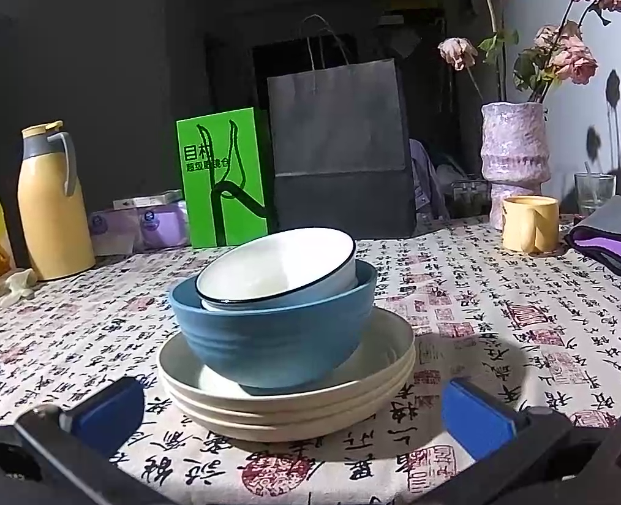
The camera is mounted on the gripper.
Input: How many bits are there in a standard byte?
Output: Eight bits
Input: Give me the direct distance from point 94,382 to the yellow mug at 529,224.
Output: It comes to 0.611 m.
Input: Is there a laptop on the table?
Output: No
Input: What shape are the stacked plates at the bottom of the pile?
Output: The stacked plates are round.
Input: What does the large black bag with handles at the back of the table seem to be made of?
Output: Paper
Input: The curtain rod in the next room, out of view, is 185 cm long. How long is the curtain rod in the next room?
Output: 185 cm
